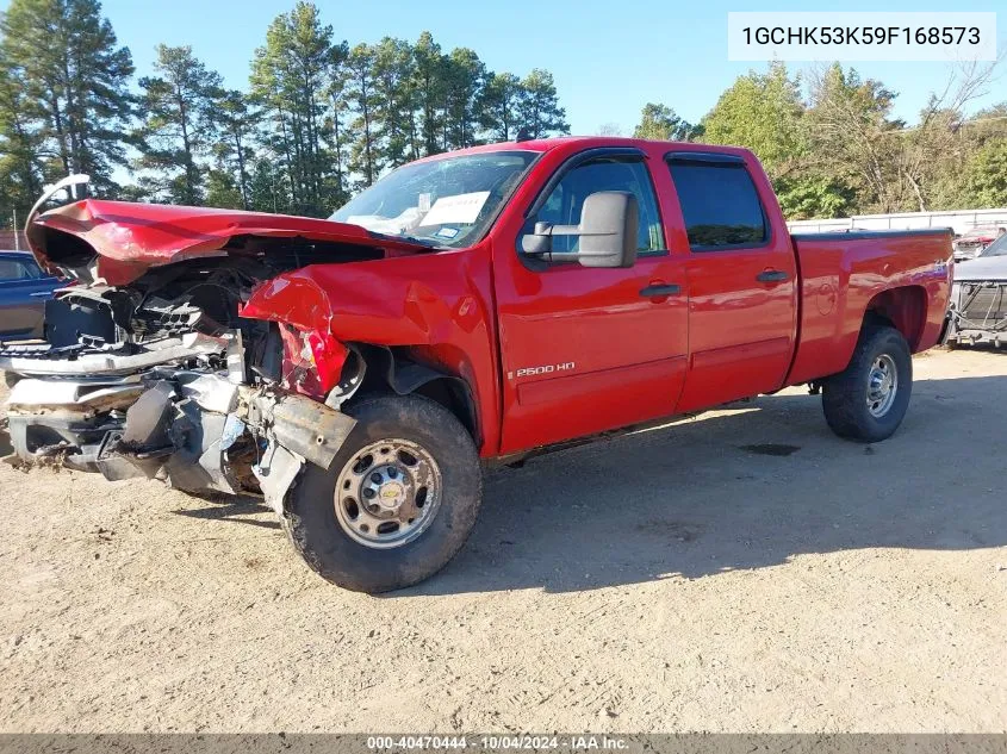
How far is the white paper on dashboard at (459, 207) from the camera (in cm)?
391.4
